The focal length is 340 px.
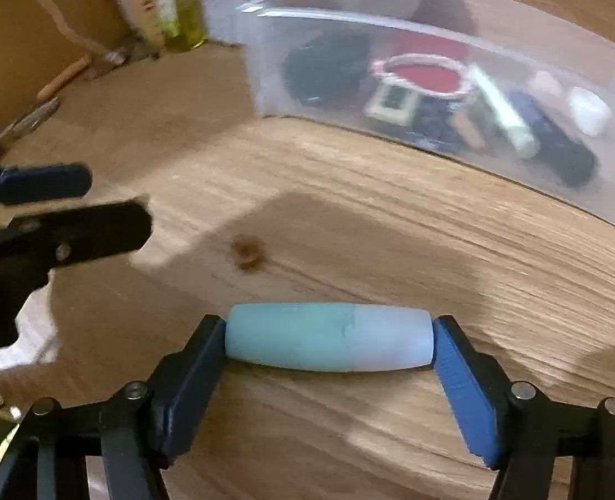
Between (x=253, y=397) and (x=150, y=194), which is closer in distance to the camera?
(x=253, y=397)

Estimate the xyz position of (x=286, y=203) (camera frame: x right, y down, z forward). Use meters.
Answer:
(-0.010, -0.022, 0.164)

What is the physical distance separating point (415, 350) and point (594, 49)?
11.15 inches

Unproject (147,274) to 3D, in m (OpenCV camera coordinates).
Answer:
(-0.073, 0.012, 0.145)

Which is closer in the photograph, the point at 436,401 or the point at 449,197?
the point at 436,401

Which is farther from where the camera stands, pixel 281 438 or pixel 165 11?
pixel 165 11

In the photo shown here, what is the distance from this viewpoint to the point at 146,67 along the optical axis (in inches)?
11.51

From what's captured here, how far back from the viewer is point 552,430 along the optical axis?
0.053 meters

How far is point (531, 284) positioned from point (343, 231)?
0.293ft

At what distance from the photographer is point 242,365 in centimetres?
11.8

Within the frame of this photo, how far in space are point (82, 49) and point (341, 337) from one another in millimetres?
455

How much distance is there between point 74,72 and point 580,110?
0.487m

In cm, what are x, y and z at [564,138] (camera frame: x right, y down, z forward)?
(12.3, -5.3, 12.4)

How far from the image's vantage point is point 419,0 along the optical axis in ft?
0.725

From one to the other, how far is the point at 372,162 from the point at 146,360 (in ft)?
0.479

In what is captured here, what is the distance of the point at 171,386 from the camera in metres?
0.077

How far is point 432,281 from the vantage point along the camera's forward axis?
0.134 meters

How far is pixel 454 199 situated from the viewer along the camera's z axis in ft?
0.521

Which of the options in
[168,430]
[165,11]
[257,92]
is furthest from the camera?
[165,11]

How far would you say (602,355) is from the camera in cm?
10.2

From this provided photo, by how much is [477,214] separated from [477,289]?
0.141 ft

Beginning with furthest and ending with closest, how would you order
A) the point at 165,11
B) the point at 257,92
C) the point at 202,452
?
the point at 165,11, the point at 257,92, the point at 202,452

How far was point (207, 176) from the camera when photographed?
0.180m
